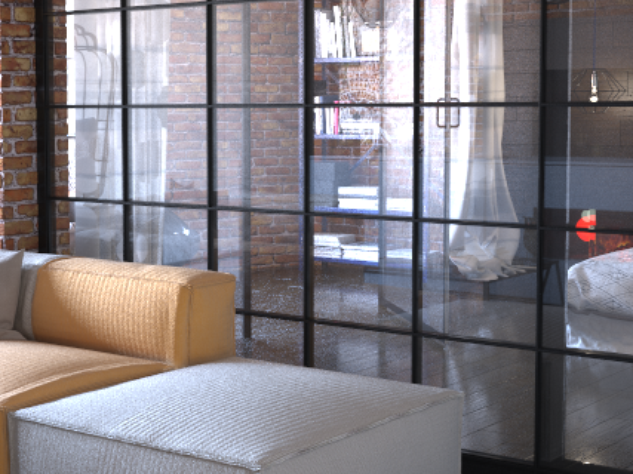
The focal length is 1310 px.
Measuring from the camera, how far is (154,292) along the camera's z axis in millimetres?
4296

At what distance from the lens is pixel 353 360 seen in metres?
4.55

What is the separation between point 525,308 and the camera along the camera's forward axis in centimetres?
418

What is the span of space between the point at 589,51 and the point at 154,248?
6.04 ft

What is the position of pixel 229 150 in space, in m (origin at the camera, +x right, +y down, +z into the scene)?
(-0.32, -0.32, 4.77)

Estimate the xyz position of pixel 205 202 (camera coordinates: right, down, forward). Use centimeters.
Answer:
(-41, -13, 485)

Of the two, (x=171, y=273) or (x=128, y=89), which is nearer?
(x=171, y=273)

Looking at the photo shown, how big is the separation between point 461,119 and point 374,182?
385 millimetres

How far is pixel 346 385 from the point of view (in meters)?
3.83

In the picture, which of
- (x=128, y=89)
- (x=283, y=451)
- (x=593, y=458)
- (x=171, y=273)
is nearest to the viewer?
(x=283, y=451)

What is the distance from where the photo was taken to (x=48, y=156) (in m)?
5.29

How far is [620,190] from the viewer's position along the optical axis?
398 cm

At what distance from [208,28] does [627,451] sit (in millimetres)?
2039

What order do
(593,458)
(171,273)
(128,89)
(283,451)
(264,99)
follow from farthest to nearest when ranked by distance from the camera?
1. (128,89)
2. (264,99)
3. (171,273)
4. (593,458)
5. (283,451)

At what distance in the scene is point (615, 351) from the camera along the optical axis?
13.2ft

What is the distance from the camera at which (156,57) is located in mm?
4925

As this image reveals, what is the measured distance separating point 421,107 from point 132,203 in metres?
1.30

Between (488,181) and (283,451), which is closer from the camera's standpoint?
(283,451)

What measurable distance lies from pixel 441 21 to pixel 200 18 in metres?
0.98

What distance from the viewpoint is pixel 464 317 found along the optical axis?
430 centimetres

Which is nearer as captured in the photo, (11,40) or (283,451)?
(283,451)

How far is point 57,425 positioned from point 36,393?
282 mm

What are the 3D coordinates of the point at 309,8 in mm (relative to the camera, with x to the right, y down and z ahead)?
(-26, -786, 4522)
